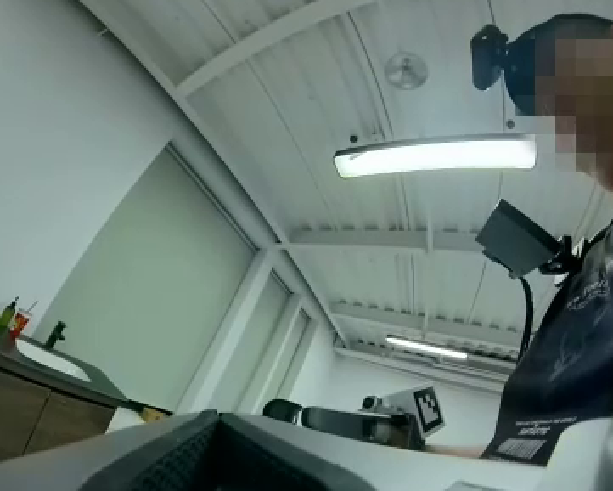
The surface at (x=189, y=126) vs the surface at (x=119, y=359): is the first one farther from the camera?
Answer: Yes.
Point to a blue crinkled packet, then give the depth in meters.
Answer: I don't see any blue crinkled packet in this image.
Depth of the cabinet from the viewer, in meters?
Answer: Around 0.43 m.
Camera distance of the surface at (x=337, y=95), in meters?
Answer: Around 1.69 m.
